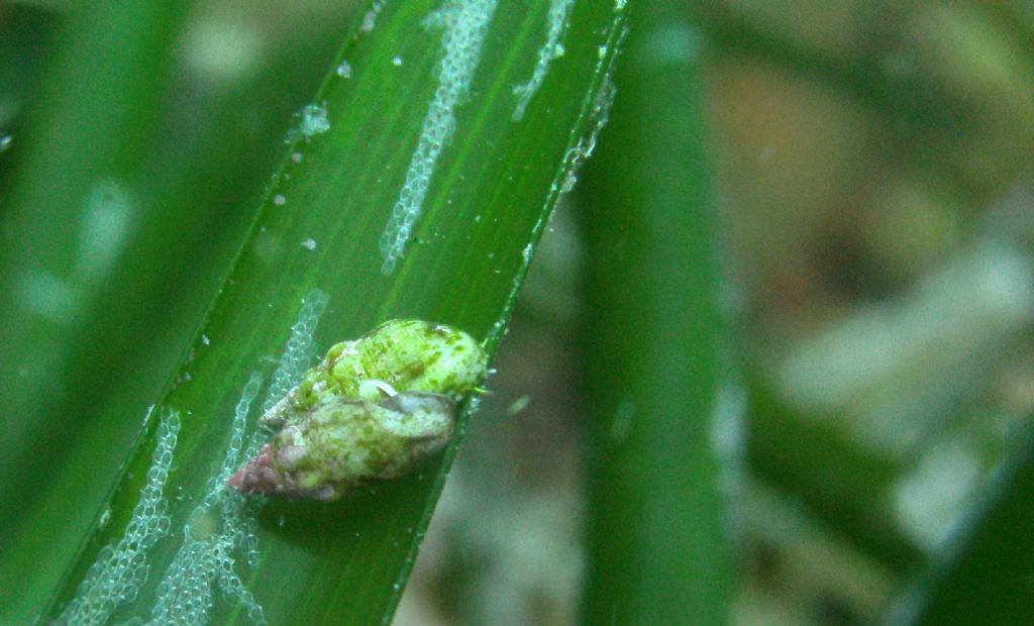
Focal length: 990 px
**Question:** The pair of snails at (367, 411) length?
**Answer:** It comes to about 1.1 cm.

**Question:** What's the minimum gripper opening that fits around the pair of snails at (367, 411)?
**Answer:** I'd say 0.6 cm.

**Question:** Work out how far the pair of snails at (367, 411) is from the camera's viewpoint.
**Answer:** It's about 3.9 cm away.

